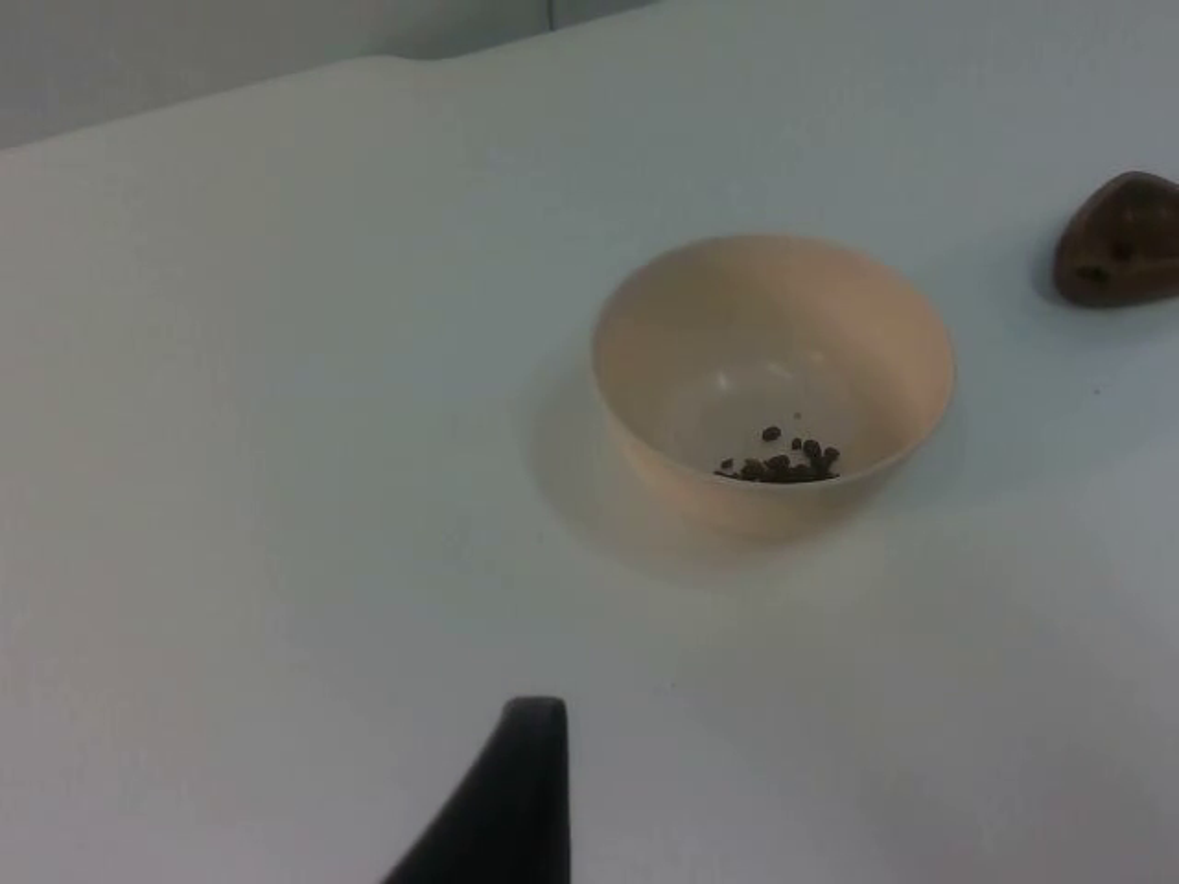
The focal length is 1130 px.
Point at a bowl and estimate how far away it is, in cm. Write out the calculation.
Position in the image: (739, 336)
Edges: (632, 461), (903, 280)
Apparent size = sqrt((903 - 632)**2 + (461 - 280)**2) = 326 px
Real size ~ 14.1 cm
Depth = focal length * real size / apparent size = 1130 * 14.1 / 326 = 48.9 cm
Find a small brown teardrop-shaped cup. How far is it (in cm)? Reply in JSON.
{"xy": [1119, 244], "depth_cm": 56.2}
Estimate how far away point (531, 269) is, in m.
0.594
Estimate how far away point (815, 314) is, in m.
0.508
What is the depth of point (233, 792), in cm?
41.4
